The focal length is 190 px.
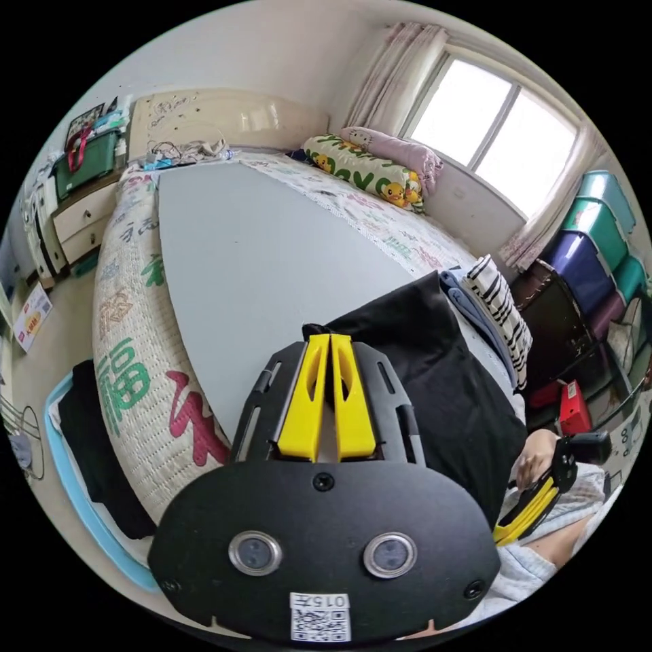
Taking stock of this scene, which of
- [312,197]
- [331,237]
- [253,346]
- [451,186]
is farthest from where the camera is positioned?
[451,186]

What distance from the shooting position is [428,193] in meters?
1.80

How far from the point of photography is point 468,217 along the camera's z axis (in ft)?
5.58

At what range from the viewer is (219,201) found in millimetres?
560

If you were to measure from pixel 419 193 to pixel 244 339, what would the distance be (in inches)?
91.44

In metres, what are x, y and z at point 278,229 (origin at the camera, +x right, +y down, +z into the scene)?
(-0.152, -0.313, 0.525)

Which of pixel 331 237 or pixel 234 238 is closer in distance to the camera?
pixel 234 238

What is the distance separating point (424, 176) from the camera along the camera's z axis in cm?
145.5

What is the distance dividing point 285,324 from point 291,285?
107mm

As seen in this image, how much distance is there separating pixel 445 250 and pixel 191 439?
153.8 cm

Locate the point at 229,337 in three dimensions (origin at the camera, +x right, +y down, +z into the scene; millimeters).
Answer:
(-160, 8, 284)

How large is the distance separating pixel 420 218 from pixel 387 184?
0.53 meters

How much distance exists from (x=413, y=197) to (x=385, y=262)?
165.5 centimetres

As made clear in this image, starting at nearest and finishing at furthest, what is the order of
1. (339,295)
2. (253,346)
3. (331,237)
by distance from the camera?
(253,346) < (339,295) < (331,237)

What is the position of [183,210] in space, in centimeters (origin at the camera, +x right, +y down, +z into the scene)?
(-50.5, -42.3, 46.8)

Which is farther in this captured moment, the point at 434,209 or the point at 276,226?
the point at 434,209

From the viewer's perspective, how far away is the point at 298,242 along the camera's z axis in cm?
51.2

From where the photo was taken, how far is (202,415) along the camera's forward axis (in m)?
0.22

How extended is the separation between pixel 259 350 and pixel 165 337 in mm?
180

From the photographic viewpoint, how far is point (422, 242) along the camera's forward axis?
1.01 m

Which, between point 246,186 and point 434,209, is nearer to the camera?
point 246,186

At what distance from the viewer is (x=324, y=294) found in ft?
1.34

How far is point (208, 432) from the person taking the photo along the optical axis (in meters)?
0.21
